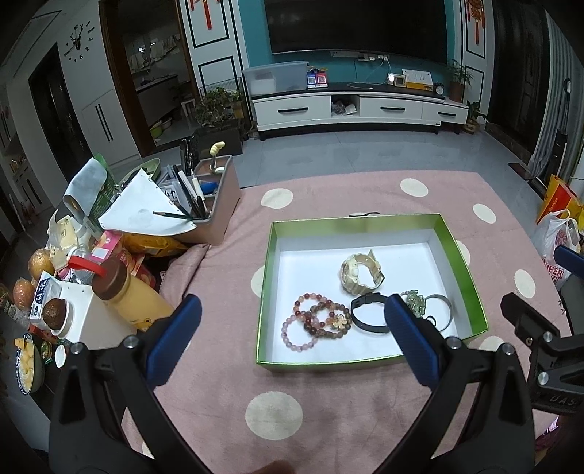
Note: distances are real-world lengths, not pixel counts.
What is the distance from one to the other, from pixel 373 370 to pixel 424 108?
2087mm

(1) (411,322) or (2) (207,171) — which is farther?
(2) (207,171)

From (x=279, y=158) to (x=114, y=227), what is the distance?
1339 millimetres

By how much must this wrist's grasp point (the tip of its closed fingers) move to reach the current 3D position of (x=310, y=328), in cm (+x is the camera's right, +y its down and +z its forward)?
(2.5, 9.4, 14.6)

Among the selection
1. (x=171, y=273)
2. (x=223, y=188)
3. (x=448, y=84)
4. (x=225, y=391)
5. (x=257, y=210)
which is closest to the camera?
(x=225, y=391)

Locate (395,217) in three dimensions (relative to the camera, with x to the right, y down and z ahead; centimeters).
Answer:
(15.9, -2.2, 31.9)

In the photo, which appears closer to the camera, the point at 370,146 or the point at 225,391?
the point at 225,391

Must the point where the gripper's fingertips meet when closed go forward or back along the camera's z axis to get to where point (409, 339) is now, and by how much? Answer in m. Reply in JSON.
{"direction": "back", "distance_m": 0.054}

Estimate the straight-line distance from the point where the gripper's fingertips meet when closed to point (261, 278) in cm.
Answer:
23.6

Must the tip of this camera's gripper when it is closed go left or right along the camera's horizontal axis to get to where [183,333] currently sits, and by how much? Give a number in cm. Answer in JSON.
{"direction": "left", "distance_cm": 4.7}

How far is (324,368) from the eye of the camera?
0.685 feet

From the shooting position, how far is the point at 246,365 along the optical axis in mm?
260

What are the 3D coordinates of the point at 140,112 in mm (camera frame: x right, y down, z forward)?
(-1747, -1375, 1874)

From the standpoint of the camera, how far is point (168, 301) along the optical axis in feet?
1.08

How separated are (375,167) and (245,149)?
101.4 cm

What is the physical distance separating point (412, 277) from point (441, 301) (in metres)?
0.07

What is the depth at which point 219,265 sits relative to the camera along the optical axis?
0.38 m

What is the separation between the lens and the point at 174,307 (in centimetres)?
32.5

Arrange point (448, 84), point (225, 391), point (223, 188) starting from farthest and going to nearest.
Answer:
1. point (448, 84)
2. point (223, 188)
3. point (225, 391)

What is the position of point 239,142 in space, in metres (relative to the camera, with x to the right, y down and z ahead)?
(-0.395, -0.681, 1.586)

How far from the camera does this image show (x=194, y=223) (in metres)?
0.37

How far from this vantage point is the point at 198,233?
1.279 ft

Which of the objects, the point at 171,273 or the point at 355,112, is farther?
the point at 355,112

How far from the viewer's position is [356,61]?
1.50 m

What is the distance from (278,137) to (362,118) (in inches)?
28.76

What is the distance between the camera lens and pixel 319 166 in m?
1.42

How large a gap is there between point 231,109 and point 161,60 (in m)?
2.56
